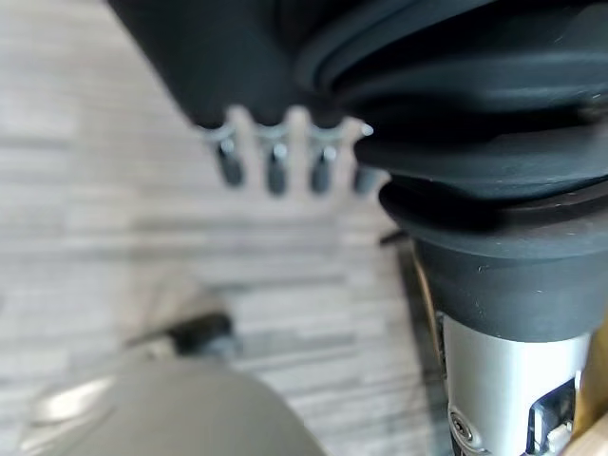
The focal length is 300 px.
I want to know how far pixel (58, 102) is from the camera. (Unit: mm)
Roughly 574 mm from the viewpoint.
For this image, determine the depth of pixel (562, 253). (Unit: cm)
7.1 cm, roughly.
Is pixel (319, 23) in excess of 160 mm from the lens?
no
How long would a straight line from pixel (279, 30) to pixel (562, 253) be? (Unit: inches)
I'd say 3.6 in.
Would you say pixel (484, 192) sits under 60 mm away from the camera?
no
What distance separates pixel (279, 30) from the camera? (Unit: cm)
The camera is 7.9 cm from pixel (279, 30).
